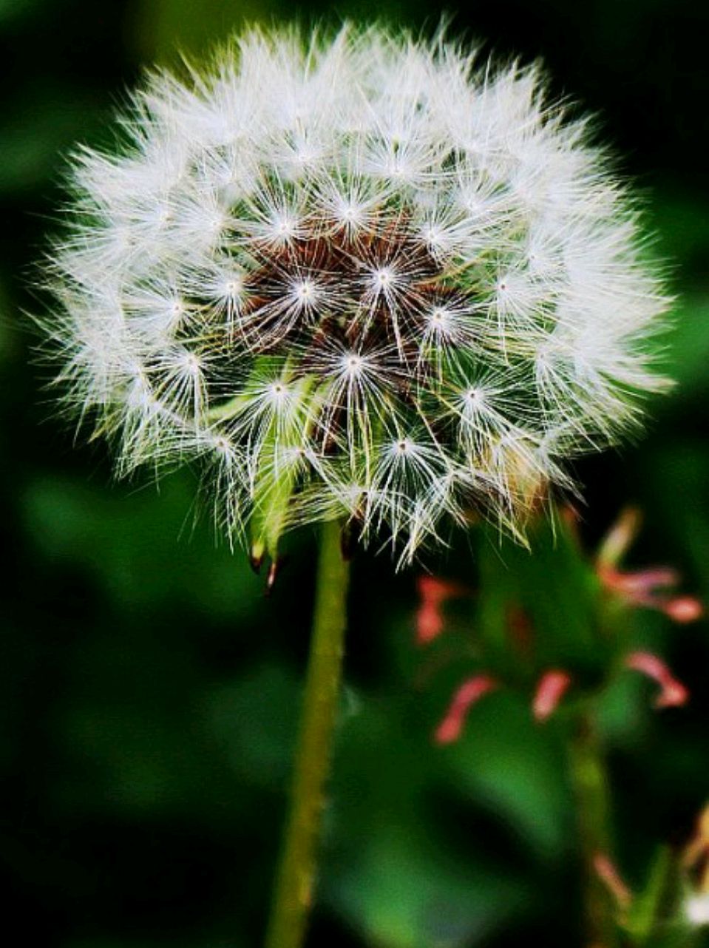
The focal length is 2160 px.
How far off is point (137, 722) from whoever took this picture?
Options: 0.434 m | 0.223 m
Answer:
0.223 m
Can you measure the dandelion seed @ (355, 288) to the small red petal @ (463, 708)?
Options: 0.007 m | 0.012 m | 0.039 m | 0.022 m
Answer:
0.039 m
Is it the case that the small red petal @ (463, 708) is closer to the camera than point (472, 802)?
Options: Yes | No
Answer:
Yes
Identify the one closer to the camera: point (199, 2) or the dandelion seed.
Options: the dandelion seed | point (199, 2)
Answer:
the dandelion seed
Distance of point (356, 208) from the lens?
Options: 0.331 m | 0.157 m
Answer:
0.157 m
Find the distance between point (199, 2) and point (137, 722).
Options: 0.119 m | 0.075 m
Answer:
0.075 m
